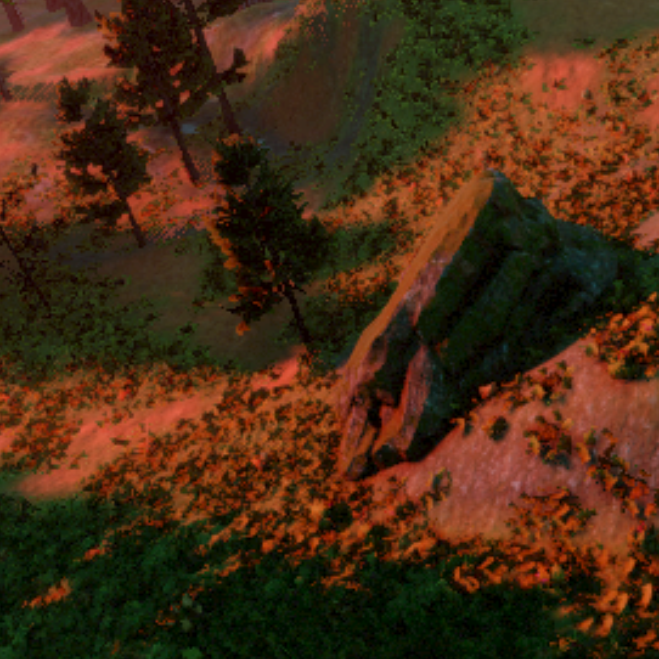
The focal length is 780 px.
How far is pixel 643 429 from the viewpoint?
10.8 metres

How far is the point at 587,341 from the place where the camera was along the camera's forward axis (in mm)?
12435

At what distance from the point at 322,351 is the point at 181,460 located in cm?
478

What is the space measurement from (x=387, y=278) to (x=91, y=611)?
475 inches

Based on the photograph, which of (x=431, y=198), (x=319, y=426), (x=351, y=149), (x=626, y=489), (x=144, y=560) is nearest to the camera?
(x=626, y=489)

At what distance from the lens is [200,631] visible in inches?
495

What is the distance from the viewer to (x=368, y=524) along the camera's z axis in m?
13.2

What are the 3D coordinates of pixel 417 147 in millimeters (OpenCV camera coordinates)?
(3113, -6238, 27059)

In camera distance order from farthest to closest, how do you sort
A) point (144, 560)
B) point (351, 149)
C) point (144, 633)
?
point (351, 149) → point (144, 560) → point (144, 633)

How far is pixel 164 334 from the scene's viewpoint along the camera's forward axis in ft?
80.9

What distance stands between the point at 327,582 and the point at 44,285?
1975 centimetres

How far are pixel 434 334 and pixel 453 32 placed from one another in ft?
57.6

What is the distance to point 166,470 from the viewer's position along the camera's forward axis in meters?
18.7

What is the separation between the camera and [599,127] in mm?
22512

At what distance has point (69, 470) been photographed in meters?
20.3

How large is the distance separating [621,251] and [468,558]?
7.88 metres

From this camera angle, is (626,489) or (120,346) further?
(120,346)

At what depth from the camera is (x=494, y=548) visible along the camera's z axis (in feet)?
37.7

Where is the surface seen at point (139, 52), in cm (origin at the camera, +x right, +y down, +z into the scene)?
(-675, -997, 2934)

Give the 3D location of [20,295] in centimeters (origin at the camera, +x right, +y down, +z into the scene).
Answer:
(-1082, -112, 2856)

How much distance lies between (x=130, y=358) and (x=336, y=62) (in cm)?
1665

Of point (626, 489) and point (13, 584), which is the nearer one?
point (626, 489)

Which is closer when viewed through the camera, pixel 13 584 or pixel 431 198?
pixel 13 584
